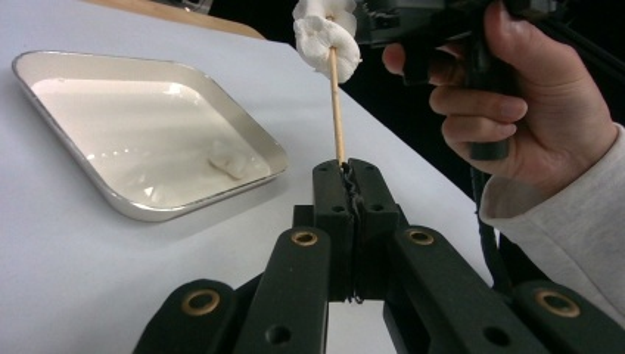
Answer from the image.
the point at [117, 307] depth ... 14.3 cm.
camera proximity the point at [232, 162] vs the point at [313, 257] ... The point at [313, 257].
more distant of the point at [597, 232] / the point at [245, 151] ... The point at [245, 151].
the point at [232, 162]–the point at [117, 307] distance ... 13.8 cm.
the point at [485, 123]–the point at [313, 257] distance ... 17.3 cm.
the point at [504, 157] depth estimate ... 20.6 cm.
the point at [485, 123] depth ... 19.5 cm.
